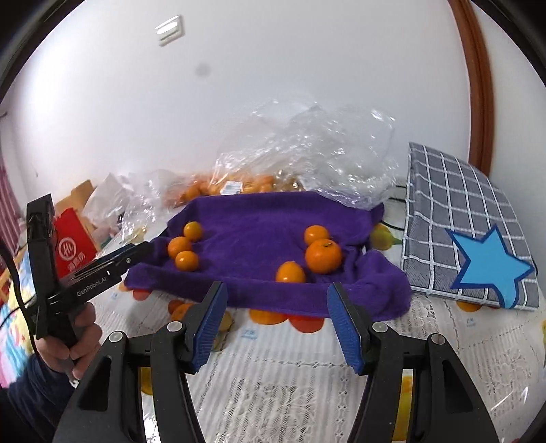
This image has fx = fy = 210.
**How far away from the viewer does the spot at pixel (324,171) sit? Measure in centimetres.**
Around 36.5cm

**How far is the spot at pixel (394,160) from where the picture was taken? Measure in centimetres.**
Around 29.3cm

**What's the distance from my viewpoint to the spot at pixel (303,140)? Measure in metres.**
Around 0.403m

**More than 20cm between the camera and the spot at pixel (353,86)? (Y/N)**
Y

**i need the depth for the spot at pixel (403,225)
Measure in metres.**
Around 0.297m

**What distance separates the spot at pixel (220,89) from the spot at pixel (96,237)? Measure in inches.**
Around 29.0in

